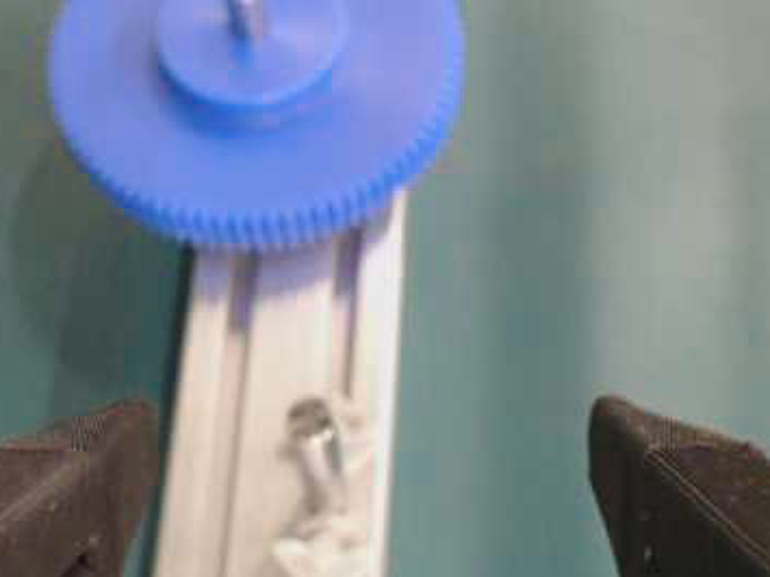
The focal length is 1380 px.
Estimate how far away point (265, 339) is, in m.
0.41
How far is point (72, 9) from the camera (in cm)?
42.0
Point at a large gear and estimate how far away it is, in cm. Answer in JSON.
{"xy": [259, 50], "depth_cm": 39.9}
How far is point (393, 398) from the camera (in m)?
0.41
